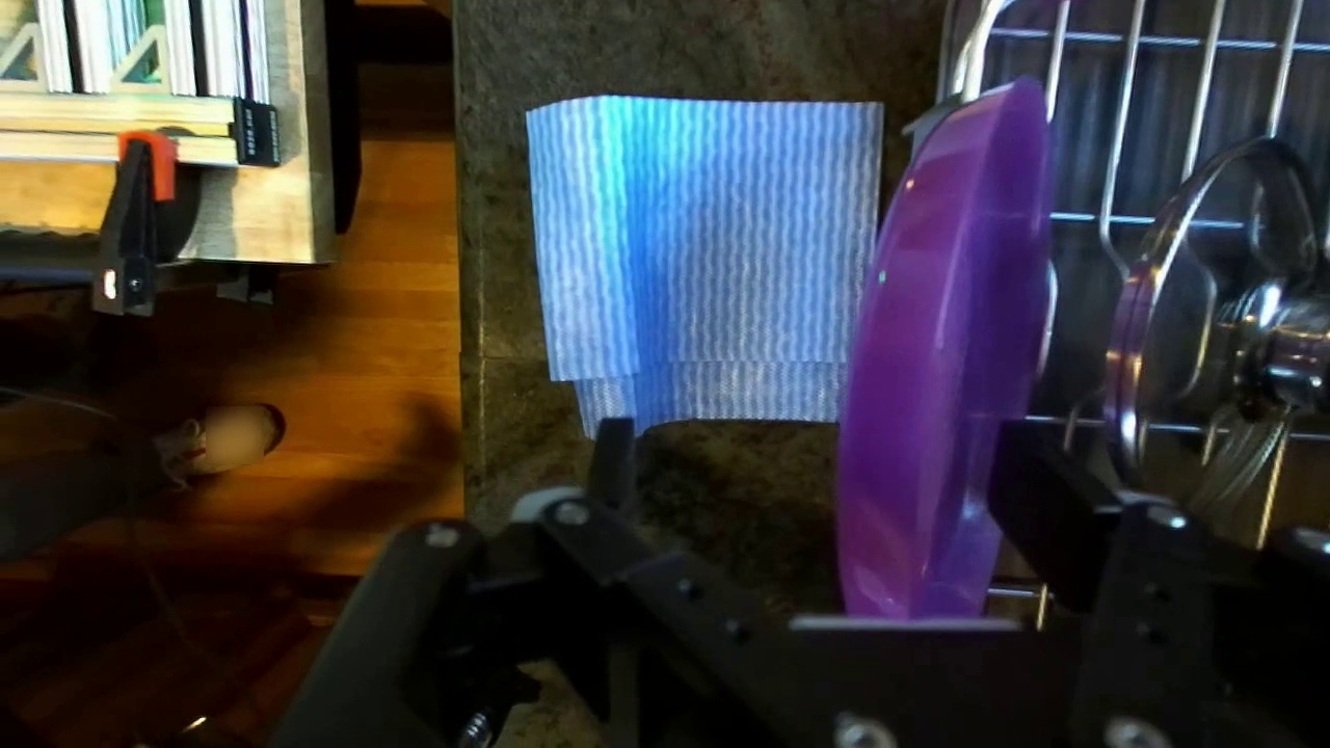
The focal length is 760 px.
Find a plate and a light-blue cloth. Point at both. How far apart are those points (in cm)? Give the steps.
Plate: at (924, 365), depth ≈ 16.6 cm
Light-blue cloth: at (726, 250), depth ≈ 38.5 cm
Gap across the image ≈ 6.7 cm
Depth gap = 38.5 - 16.6 = 21.9 cm
Straight-line distance = √(gap across the image² + depth gap²) = √(6.7² + 21.9²) = 22.9 cm
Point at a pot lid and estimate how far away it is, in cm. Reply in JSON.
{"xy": [1142, 302], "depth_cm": 25.7}
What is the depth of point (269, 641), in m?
1.24
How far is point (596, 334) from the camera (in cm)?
35.9
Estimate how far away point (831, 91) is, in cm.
37.4
